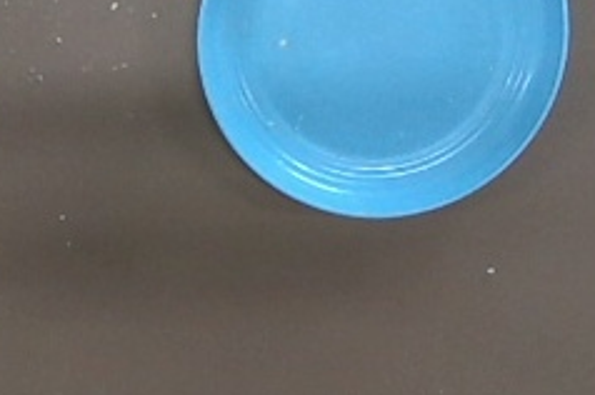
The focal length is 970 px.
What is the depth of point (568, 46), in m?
0.54
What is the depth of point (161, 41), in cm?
54.4
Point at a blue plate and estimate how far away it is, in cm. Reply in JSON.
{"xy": [381, 28], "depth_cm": 53.4}
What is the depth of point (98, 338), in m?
0.59
